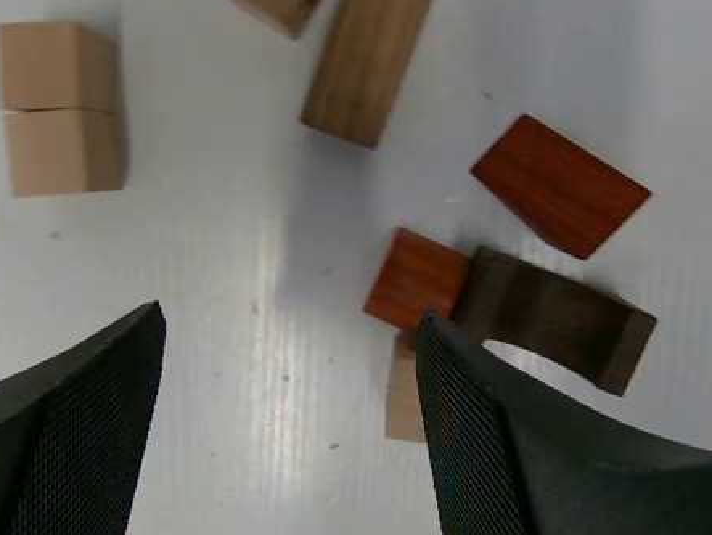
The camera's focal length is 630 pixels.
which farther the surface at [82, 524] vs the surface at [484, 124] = surface at [484, 124]
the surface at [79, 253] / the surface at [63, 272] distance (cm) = 1.1
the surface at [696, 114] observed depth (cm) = 23.4
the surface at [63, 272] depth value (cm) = 25.5
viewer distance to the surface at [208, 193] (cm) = 24.7
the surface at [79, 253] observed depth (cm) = 25.3
